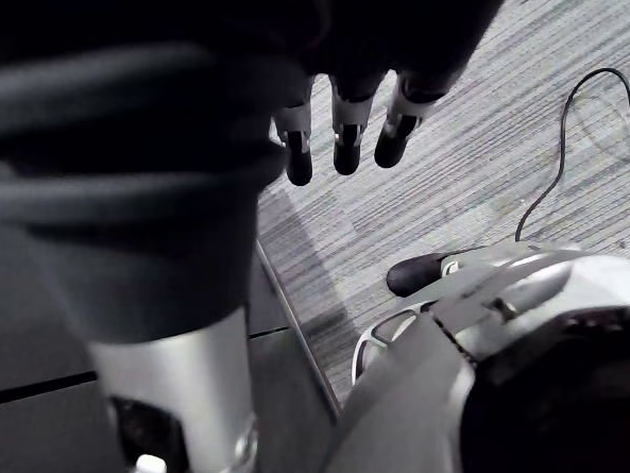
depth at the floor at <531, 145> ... 56.7 cm
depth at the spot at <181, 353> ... 6.3 cm
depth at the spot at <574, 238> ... 53.0 cm
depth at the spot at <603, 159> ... 53.1 cm
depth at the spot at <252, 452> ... 8.3 cm
